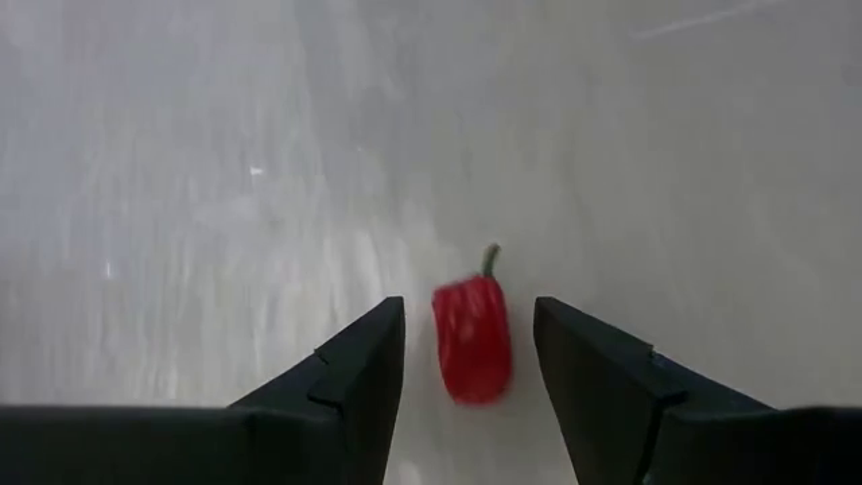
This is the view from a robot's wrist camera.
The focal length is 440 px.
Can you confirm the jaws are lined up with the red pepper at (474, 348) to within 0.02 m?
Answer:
yep
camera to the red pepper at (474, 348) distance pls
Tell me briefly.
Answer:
About 0.116 m.
